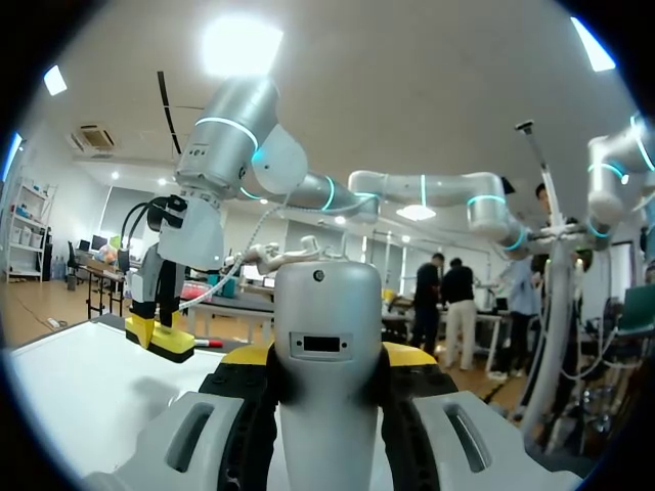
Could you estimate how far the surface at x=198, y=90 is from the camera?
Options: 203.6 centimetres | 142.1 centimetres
142.1 centimetres
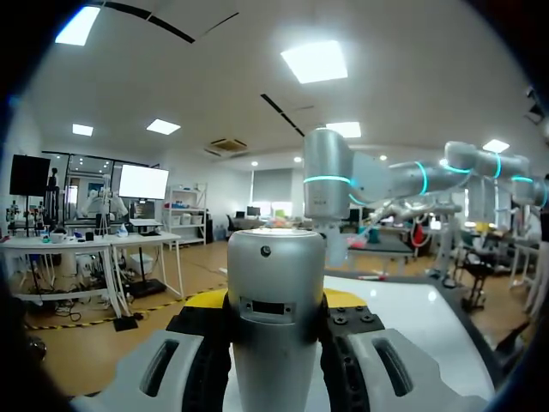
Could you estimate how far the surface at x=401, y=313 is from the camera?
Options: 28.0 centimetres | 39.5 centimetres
39.5 centimetres
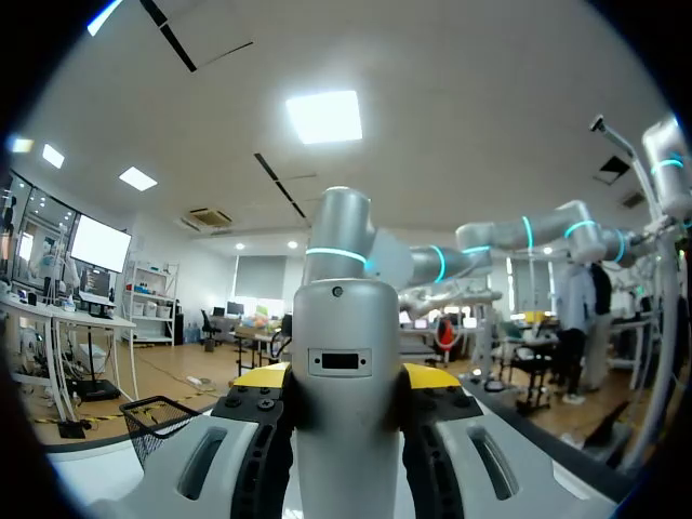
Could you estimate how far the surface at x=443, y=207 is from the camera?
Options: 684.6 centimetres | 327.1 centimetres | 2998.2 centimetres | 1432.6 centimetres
327.1 centimetres
